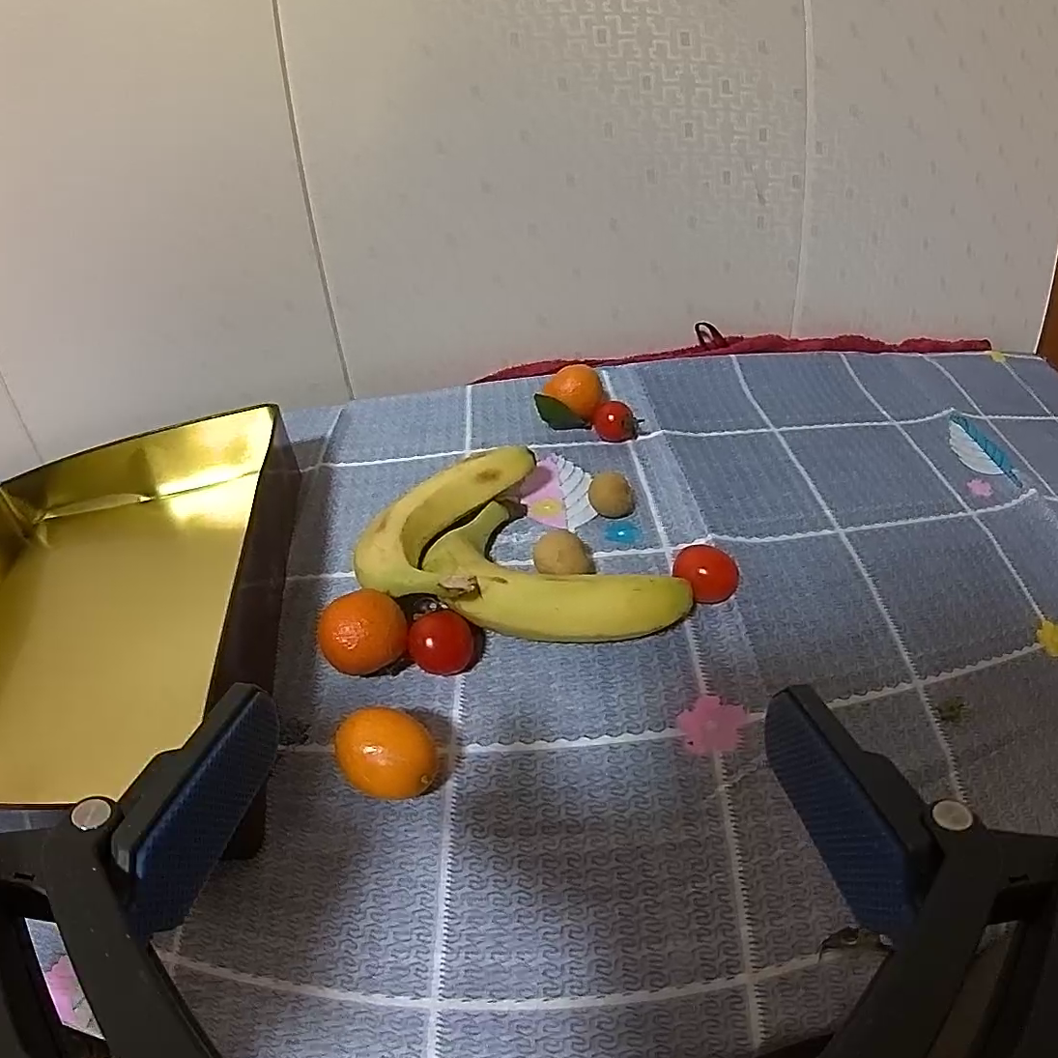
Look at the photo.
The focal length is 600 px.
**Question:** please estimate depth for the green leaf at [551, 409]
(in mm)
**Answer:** It's 390mm away.

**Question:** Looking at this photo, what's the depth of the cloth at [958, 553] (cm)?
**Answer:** Looks like 27.7cm.

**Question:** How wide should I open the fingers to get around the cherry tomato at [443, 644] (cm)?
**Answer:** Just about 3.0cm.

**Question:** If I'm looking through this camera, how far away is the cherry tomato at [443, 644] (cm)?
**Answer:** Estimated at 24.9cm.

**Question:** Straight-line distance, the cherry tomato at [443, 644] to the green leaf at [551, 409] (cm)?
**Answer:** Estimated: 19.6cm.

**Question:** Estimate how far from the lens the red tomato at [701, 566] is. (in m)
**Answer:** The depth is 0.268m.

